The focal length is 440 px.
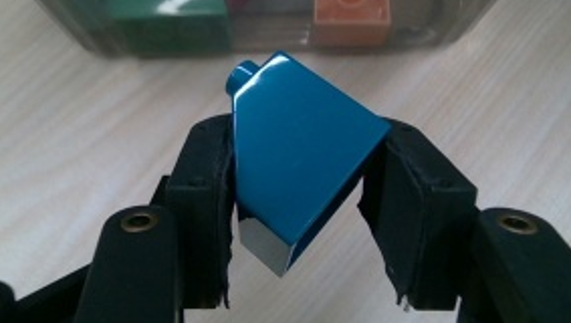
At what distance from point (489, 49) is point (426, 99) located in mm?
43

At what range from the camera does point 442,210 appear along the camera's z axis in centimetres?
7.7

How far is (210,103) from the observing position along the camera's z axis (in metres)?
0.199

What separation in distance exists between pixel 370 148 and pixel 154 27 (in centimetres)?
12.6

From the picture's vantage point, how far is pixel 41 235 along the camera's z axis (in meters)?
0.177

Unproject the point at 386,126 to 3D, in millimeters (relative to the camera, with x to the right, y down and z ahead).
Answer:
(22, -8, 96)

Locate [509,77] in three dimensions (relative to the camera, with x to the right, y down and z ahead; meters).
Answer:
(0.103, -0.039, 0.205)

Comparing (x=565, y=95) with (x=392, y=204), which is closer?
(x=392, y=204)

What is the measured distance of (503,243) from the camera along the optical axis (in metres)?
0.068

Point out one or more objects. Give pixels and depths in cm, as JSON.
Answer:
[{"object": "blue brick", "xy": [301, 156], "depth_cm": 9.4}]

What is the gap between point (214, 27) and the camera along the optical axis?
0.184 meters

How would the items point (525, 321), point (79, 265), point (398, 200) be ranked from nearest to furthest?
point (525, 321) → point (398, 200) → point (79, 265)

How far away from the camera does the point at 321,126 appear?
97 mm

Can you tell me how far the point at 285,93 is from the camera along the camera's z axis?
0.101 metres

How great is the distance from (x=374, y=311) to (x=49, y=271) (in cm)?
12.7

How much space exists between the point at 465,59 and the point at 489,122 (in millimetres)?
33

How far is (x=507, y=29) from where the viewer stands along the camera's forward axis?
215 mm

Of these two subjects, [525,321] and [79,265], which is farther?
[79,265]
